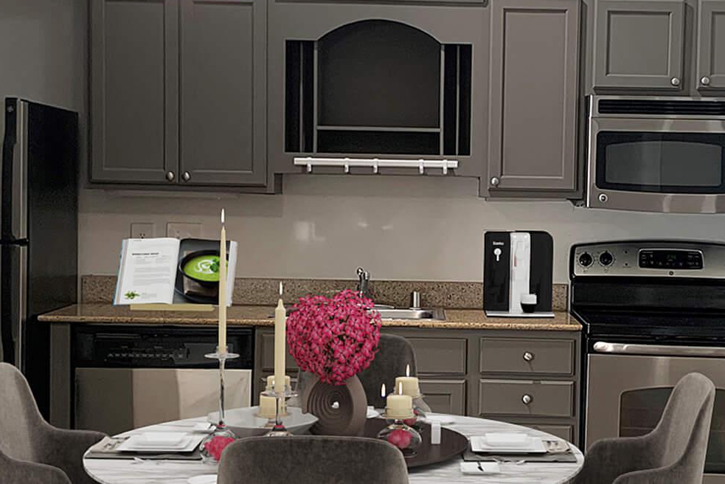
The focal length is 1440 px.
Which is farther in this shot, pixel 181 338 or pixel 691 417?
pixel 181 338

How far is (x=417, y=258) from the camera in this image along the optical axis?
5.86m

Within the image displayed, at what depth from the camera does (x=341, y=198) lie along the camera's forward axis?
586cm

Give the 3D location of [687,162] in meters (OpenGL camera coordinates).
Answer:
(1.21, 0.30, -5.31)

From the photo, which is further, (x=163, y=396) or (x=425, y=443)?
(x=163, y=396)

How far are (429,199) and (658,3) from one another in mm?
1198

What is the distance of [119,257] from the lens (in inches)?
230

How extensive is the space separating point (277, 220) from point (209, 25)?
84 cm

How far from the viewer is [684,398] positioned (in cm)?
362

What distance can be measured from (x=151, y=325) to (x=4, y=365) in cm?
160

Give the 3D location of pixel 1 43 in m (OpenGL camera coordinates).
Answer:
(-1.40, 0.77, -5.87)

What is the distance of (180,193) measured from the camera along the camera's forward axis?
5834 mm

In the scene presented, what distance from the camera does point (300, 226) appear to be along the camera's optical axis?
5.87m

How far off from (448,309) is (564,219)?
59 centimetres

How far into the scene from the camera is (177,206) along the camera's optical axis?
5867 mm

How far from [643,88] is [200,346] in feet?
6.23

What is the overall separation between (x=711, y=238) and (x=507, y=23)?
47.8 inches

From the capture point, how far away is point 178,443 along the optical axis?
3.47 m

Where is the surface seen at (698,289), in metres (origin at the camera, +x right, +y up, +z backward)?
(1.34, -0.19, -5.67)

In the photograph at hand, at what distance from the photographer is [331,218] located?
587cm
